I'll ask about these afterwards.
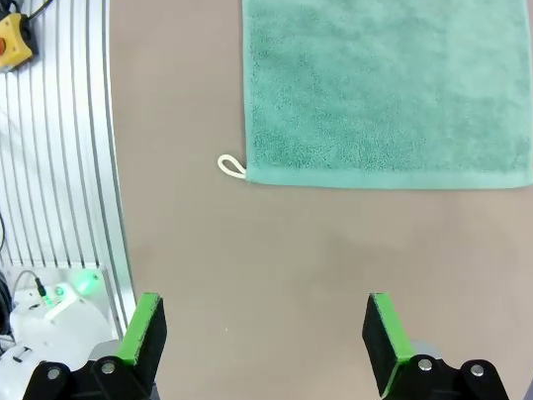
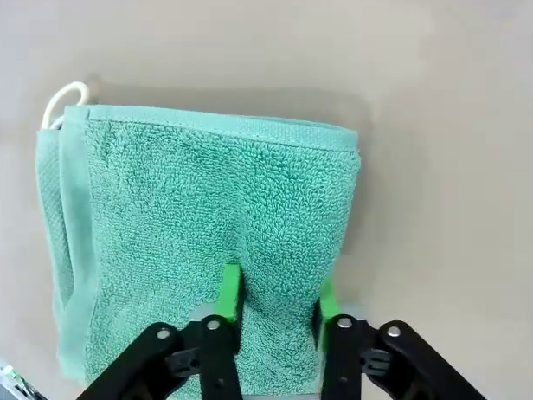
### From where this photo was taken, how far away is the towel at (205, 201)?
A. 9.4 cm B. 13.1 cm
B.

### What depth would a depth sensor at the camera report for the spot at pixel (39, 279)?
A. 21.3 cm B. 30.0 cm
A.

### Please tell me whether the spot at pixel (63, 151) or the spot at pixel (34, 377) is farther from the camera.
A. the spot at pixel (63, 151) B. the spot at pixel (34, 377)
B.

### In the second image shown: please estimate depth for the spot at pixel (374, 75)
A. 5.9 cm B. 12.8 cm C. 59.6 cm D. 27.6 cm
B.

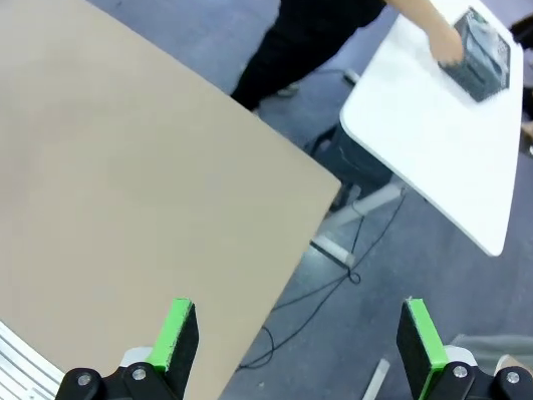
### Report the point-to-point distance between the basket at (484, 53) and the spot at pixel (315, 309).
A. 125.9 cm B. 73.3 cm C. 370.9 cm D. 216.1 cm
A.

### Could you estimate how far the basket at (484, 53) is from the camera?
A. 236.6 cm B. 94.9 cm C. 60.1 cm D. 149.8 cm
B.

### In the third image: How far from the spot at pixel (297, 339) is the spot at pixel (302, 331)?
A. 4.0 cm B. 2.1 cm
A.

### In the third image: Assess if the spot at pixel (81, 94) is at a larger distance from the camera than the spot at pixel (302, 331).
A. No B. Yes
A.

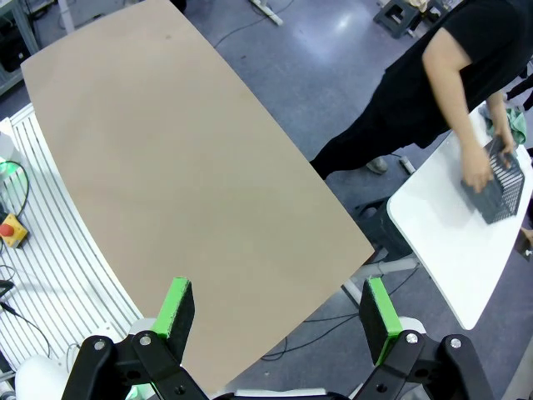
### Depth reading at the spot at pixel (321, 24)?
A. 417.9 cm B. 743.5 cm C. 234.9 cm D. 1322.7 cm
C.

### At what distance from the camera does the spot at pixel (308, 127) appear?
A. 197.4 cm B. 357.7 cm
A.

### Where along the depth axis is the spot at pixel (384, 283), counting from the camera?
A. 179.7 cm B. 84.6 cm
A.

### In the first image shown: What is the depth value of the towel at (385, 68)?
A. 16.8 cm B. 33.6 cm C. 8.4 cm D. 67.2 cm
B.

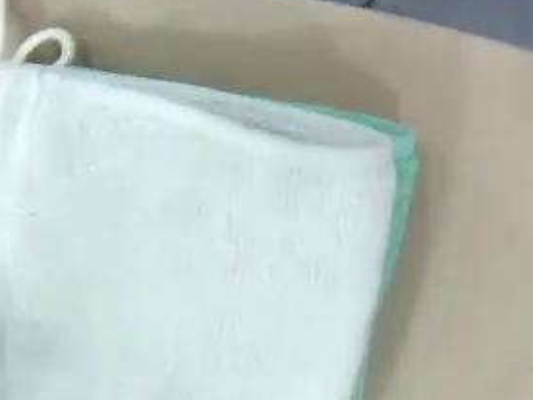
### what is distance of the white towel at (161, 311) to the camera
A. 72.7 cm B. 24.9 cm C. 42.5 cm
B.

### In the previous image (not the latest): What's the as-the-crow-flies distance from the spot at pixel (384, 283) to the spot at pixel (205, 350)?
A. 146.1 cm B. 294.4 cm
A.

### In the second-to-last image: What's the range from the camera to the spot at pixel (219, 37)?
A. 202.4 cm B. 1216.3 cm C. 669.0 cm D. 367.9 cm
A.

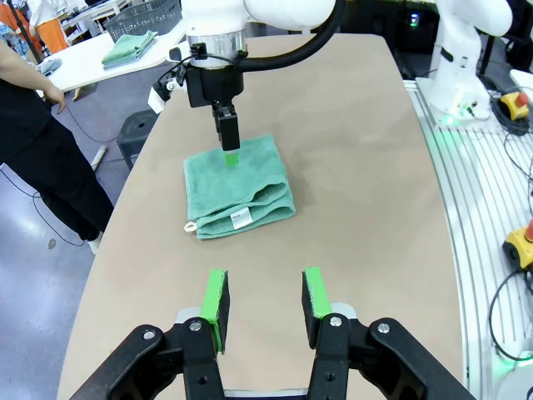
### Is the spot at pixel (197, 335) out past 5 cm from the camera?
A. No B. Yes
B.

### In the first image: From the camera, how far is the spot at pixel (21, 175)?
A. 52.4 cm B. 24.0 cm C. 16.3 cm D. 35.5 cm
A.

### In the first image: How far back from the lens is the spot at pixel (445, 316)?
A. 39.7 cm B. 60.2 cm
A.

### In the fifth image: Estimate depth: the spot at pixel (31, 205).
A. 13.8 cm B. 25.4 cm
B.

